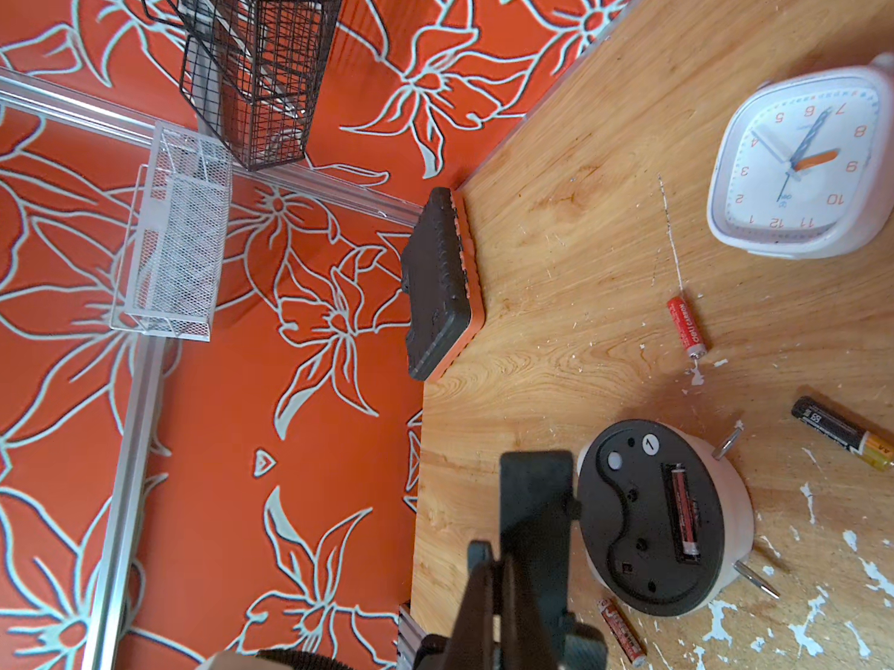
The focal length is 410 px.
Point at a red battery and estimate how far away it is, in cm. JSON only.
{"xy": [679, 309], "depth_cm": 32.0}
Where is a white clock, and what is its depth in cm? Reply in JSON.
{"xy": [816, 148], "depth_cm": 23.0}
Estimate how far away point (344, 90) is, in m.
0.58
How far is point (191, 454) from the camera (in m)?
0.63
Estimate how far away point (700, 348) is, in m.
0.30
